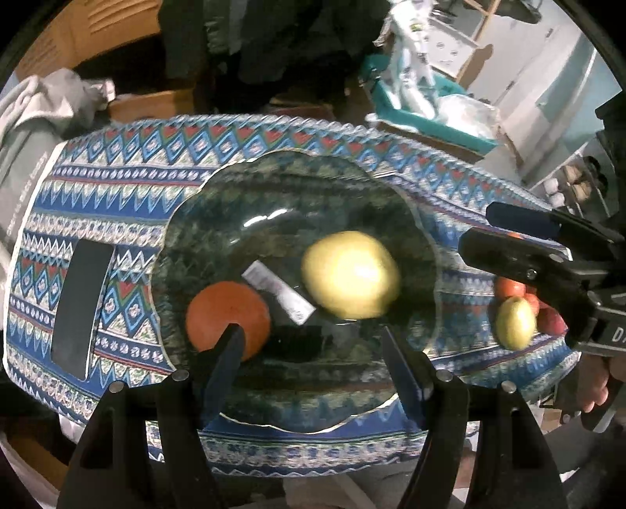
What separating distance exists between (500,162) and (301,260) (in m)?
1.619

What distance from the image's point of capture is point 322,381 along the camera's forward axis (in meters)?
0.203

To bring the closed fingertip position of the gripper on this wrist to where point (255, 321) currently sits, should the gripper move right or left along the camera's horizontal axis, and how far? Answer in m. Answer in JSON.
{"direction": "left", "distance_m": 0.041}

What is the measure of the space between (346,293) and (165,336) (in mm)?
150

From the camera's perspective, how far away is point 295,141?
274 mm

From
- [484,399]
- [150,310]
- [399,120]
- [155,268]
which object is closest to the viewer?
[484,399]

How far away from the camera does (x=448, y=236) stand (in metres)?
0.273

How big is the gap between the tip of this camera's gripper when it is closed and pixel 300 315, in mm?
91

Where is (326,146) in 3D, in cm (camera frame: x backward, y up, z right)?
(-28.1, 15.1, 2.0)

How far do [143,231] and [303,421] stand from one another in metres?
0.259

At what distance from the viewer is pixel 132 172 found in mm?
229

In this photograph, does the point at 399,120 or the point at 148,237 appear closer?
the point at 148,237

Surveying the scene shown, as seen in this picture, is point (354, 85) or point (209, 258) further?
point (354, 85)

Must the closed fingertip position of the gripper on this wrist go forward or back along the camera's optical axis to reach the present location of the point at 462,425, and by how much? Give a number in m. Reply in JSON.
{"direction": "back", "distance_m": 0.083}

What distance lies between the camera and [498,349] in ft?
0.803

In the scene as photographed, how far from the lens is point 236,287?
0.178m

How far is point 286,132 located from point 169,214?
0.578 feet

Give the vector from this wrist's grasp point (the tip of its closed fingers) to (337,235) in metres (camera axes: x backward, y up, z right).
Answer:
(-0.065, 0.058, 0.022)

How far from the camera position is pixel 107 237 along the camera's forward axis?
20.8 cm

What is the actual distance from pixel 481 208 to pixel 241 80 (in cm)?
50.6

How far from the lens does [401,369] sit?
8.5cm

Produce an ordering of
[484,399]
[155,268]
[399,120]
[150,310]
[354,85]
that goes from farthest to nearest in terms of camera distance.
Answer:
1. [354,85]
2. [399,120]
3. [150,310]
4. [155,268]
5. [484,399]

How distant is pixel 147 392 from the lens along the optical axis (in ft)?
0.207

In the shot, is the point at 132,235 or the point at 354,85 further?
the point at 354,85

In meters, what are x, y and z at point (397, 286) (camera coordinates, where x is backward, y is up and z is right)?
(-0.198, -0.020, 0.074)

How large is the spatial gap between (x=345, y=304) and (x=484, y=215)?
311 mm

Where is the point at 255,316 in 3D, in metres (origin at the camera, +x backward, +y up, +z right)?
(-0.171, -0.039, -0.041)
